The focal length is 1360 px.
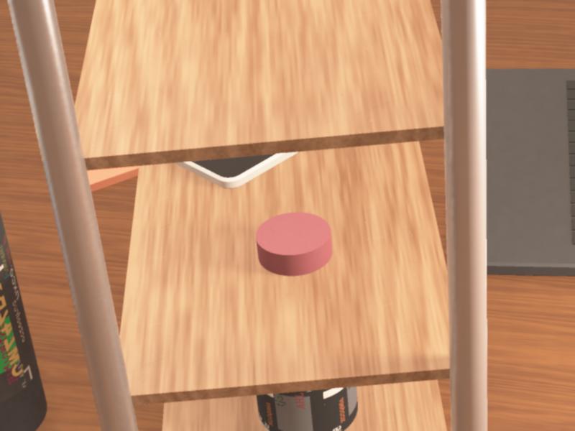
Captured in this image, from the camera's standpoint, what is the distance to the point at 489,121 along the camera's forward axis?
1.217 m

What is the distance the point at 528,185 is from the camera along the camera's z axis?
112.6 centimetres

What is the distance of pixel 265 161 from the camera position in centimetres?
90.1

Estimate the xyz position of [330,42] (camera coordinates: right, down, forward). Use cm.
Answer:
(2.3, -9.2, 72.4)

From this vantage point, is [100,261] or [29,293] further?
[29,293]

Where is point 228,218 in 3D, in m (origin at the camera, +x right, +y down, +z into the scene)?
(-0.038, 0.002, 0.862)

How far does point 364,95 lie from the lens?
67.2 cm

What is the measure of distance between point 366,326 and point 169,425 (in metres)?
0.224

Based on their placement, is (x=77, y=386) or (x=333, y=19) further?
(x=77, y=386)

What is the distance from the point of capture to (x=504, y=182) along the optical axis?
1133 millimetres

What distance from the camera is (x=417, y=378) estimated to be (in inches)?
28.62

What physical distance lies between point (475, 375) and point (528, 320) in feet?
0.969

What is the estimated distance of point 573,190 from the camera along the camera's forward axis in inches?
43.83

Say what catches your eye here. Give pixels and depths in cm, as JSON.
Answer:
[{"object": "cap", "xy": [294, 243], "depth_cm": 80.5}]

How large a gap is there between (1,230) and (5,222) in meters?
0.303

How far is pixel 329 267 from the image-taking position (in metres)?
0.809

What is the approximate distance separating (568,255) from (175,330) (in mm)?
389

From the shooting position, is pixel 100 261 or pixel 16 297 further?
pixel 16 297
